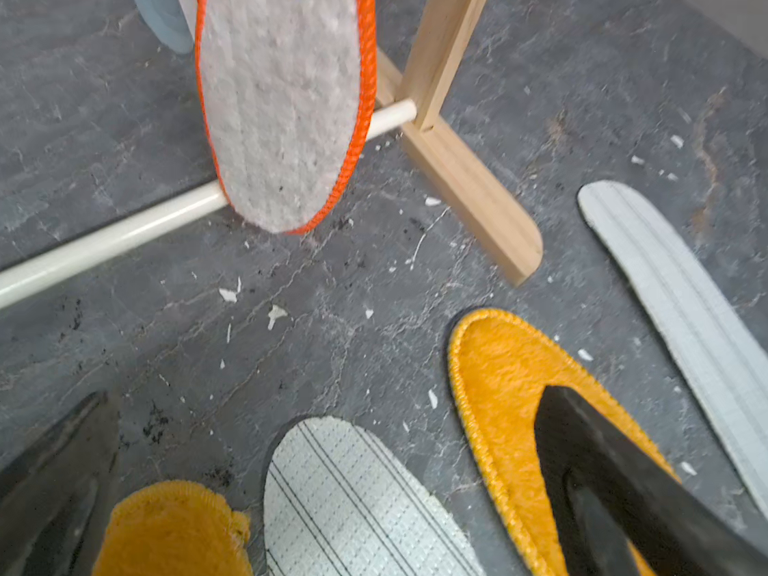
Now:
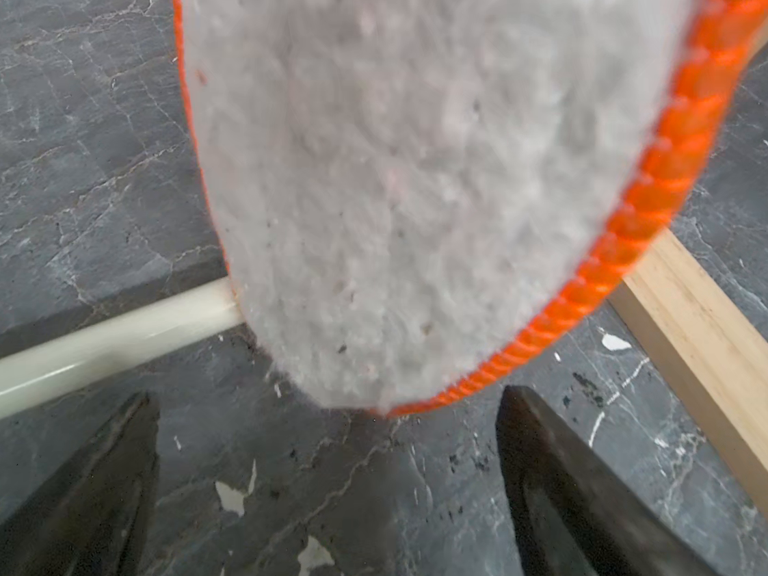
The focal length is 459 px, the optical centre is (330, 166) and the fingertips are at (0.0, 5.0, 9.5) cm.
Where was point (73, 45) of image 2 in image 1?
[69, 59]
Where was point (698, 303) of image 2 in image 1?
[471, 173]
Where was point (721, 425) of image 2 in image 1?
[477, 226]
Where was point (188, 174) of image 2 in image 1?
[171, 136]
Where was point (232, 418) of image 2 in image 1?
[223, 260]
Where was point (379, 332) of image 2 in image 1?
[297, 175]
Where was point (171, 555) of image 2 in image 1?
[200, 322]
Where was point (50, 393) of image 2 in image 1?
[118, 251]
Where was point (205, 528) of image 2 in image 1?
[217, 309]
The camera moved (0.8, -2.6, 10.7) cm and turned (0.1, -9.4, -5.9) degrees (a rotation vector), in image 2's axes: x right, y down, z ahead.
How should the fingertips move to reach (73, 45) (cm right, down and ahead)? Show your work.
Same point in image 1: (69, 59)
Lens distortion: small
Corrected for the turn = (69, 59) rotated by (-0.1, 9.4, 5.9) degrees = (172, 47)
Shift in x = 172 - 73 = 99 px
Pixels from centre = 172 - 330 = -158 px
Depth = (focal length × move right - pixels from centre × move ahead) / shift = (459 × 0.8 - (-158) × 10.7) / 99 = (367.2 - (-1690.6)) / 99 = 2057.8 / 99 = 20.8 cm
Right of the camera ≈ -11.6 cm
Down from the camera ≈ -5.1 cm
From the fingertips = (right, down, depth) - fingertips = (-11.6, -5.1, 20.8) - (0.0, 5.0, 9.5) = (-11.6, -10.1, 11.3) cm
Would closing now pinch that exact spot? no
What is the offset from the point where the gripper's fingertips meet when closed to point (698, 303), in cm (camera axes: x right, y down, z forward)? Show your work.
Same point in image 1: (471, 173)
Lens distortion: small
Corrected for the turn = (471, 173) rotated by (-0.1, 9.4, 5.9) degrees = (557, 194)
Shift in x = 557 - 698 = -141 px
Pixels from centre = 557 - 330 = 227 px
Depth = (focal length × move right - pixels from centre × move ahead) / shift = (459 × 0.8 - 227 × 10.7) / (-141) = (367.2 - 2428.9) / (-141) = -2061.7 / (-141) = 14.6 cm
Right of the camera ≈ 11.7 cm
Down from the camera ≈ 4.1 cm
From the fingertips = (right, down, depth) - fingertips = (11.7, 4.1, 14.6) - (0.0, 5.0, 9.5) = (11.7, -0.9, 5.1) cm
Would closing now pinch that exact spot? no
